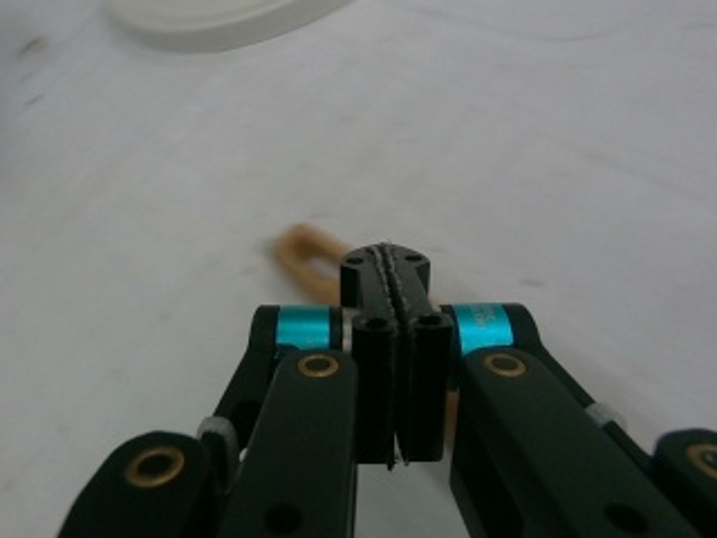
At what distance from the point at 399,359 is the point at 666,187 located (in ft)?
0.324

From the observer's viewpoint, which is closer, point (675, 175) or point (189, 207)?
point (675, 175)

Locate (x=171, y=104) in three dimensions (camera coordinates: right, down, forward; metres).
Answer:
(-0.084, -0.074, 0.212)

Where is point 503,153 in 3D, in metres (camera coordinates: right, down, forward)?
(0.044, -0.035, 0.151)

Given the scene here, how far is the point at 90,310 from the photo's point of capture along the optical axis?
0.172 metres

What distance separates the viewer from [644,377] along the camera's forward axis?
114 millimetres

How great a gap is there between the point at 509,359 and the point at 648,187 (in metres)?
0.089

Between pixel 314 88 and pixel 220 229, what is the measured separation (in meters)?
0.067

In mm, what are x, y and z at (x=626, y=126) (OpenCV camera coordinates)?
(76, -41, 143)

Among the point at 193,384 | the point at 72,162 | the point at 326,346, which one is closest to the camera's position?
the point at 326,346

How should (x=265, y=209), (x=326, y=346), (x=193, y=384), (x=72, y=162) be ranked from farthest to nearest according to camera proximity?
1. (x=72, y=162)
2. (x=265, y=209)
3. (x=193, y=384)
4. (x=326, y=346)

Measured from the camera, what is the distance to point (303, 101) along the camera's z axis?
187mm

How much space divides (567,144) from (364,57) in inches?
3.38

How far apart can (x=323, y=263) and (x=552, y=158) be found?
0.074 m

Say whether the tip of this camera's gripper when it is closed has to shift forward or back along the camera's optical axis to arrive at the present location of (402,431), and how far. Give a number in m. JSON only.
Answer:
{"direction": "back", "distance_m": 0.034}

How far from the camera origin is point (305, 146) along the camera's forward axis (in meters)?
0.176

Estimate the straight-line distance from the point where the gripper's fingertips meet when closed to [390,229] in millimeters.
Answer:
43

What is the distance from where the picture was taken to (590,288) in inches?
4.96

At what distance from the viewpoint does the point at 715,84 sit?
141 millimetres

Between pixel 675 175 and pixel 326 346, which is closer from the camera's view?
pixel 326 346

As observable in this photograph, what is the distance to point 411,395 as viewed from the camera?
0.251ft

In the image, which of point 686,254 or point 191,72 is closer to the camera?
point 686,254

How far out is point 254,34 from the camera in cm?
21.0

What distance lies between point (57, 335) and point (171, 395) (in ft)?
0.197

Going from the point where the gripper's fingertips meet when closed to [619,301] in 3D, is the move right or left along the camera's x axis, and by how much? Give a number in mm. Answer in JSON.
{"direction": "right", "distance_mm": 62}

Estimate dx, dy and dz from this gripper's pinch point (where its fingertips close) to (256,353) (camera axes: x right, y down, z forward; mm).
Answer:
(-19, 8, -31)

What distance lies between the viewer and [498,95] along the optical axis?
0.161 m
